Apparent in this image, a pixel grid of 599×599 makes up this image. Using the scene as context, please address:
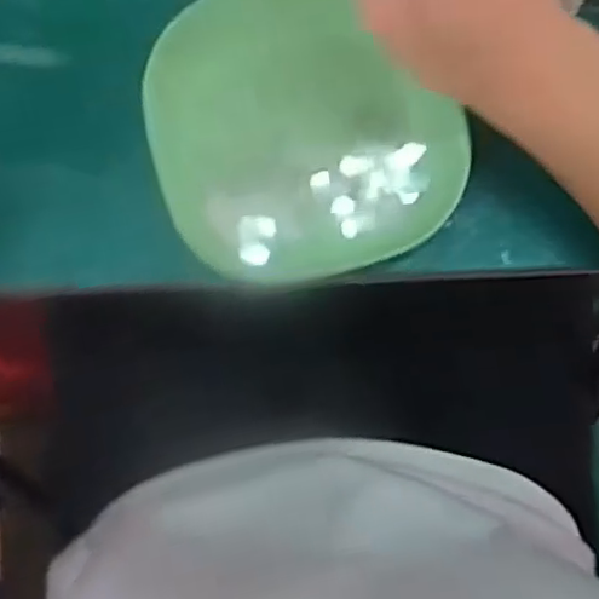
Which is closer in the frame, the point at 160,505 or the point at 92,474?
the point at 160,505

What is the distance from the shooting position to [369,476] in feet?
1.653

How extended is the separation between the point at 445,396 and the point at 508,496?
0.187m

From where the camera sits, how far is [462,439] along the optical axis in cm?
70.8

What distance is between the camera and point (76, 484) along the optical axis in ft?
2.219

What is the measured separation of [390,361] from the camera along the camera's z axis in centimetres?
72.4

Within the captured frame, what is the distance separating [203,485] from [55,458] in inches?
8.72

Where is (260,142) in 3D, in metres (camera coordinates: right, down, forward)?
(-0.019, -0.077, 0.377)

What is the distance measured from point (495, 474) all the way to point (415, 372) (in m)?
0.178

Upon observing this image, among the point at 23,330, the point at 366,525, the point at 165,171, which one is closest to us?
the point at 165,171

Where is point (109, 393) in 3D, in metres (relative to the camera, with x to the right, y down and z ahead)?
(-0.166, 0.082, 0.682)

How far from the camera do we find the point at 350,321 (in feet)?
2.380

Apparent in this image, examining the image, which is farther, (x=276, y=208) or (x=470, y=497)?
(x=470, y=497)

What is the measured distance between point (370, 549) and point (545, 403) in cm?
30.4

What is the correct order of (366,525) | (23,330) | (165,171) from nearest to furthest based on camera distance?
1. (165,171)
2. (366,525)
3. (23,330)

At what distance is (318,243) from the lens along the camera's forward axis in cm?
36.6

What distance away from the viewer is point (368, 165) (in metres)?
0.378

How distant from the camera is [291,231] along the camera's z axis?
1.217 ft

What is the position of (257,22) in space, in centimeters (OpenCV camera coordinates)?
(-2.0, -13.3, 36.6)

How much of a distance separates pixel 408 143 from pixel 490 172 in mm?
46

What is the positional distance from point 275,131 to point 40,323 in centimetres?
35.6

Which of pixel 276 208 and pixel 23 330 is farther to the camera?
pixel 23 330

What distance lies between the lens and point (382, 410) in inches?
28.64
